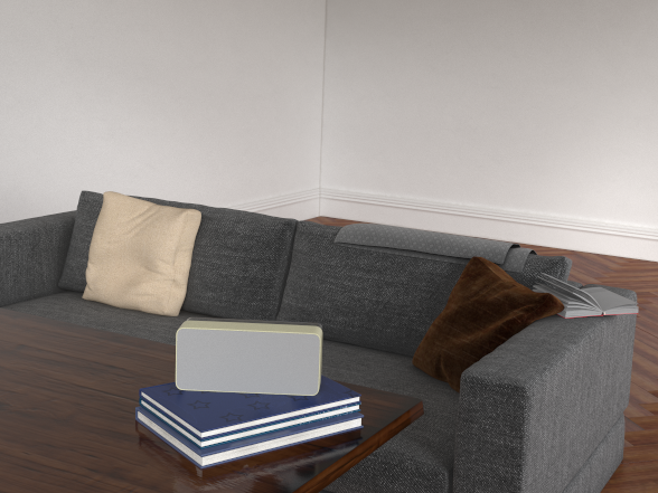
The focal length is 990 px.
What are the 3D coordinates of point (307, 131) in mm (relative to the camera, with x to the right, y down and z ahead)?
(-178, -954, 8209)

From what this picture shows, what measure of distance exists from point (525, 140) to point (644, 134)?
909 millimetres

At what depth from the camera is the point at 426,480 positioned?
2690 millimetres

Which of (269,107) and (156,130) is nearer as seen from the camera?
(156,130)

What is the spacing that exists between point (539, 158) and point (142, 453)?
6.10 metres

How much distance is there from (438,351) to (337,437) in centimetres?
144

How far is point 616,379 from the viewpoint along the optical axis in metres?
3.38

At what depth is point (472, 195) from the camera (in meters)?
7.81

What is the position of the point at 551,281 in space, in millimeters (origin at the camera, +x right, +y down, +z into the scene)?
(749, 117, 3309)

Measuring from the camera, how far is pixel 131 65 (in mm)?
6280

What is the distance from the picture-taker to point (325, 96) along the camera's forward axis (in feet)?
27.4

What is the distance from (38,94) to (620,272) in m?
3.94

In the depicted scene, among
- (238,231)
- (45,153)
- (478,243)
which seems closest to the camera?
(478,243)

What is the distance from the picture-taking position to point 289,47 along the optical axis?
25.6 feet

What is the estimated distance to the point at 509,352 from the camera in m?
2.75

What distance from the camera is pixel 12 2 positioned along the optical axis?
17.8 ft

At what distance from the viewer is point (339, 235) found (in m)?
3.78

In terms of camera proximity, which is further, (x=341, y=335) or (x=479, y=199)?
(x=479, y=199)

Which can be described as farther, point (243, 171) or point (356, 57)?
point (356, 57)

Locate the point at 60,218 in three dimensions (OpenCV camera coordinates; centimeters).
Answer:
(-118, -13, 449)

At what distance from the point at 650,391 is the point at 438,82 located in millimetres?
3985

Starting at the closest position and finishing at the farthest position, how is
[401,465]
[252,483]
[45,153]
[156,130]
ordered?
[252,483] → [401,465] → [45,153] → [156,130]

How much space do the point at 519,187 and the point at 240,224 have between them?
404 centimetres
